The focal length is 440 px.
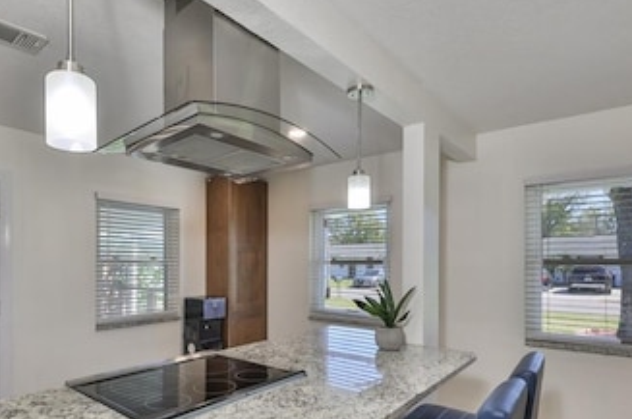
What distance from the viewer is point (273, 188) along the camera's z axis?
463 centimetres

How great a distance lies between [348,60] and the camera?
1.96 metres

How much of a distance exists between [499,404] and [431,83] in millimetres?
1891

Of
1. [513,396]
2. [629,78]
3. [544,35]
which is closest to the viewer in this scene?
[513,396]

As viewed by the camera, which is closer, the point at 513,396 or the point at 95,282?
the point at 513,396

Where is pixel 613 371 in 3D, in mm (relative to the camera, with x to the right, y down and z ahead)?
(1866, 1072, 3020)

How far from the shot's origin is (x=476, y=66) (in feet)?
8.23

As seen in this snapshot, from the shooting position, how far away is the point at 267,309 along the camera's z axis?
4492mm

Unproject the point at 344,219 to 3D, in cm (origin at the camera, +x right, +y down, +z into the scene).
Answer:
(22, 12, 426)

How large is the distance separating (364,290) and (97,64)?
2823 mm

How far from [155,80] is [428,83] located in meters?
1.54

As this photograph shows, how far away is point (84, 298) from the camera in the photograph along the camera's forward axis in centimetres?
329

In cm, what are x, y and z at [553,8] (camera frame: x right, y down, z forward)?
(92, -78, 203)

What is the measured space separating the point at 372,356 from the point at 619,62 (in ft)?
6.35

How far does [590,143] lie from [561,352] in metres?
1.41

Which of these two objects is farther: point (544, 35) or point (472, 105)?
point (472, 105)

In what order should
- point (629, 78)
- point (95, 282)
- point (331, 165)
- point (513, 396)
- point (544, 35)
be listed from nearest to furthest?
point (513, 396) → point (544, 35) → point (629, 78) → point (95, 282) → point (331, 165)

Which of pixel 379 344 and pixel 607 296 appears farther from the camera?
pixel 607 296

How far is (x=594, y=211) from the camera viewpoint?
321 centimetres

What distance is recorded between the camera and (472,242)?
3567 mm

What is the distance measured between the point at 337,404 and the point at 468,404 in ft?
8.26

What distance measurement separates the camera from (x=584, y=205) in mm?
3245

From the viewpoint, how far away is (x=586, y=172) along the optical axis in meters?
3.21
